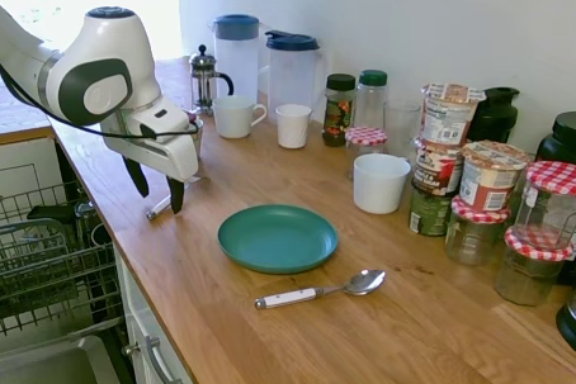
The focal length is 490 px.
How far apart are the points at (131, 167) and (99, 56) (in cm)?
26.2
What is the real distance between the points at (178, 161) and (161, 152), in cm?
4.2
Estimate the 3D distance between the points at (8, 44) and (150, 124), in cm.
21.1
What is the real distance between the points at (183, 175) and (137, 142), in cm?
10.4
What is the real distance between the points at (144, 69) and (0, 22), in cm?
18.8
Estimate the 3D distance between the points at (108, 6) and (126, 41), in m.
0.061
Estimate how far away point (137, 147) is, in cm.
81.7
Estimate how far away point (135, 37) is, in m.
0.676
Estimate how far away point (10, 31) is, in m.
0.656
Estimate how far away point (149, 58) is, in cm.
70.9
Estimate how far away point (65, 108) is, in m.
0.642
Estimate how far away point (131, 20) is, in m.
0.668
